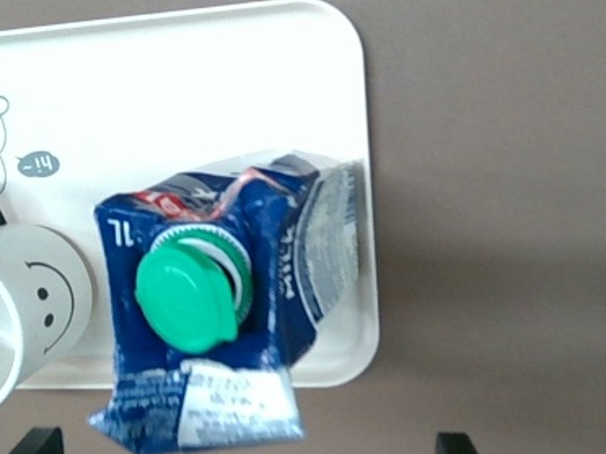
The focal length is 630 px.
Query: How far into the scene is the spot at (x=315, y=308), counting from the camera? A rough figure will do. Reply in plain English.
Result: 9 in, roughly.
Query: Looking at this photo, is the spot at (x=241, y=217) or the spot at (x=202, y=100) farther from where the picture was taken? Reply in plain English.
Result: The spot at (x=202, y=100) lies farther out.
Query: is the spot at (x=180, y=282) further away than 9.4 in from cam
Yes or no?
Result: no
